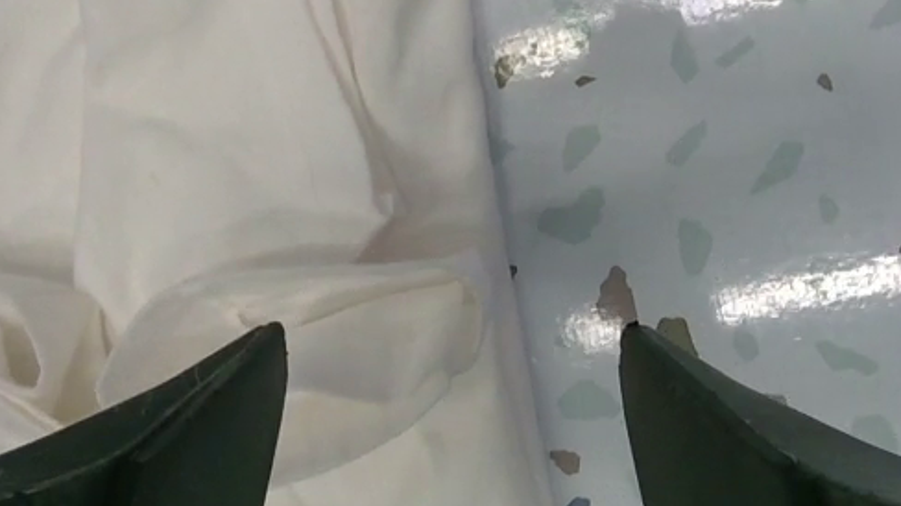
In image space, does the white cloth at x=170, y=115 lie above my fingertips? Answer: yes
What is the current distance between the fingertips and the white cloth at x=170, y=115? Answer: 6 inches
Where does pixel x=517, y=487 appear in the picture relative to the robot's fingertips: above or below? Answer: below
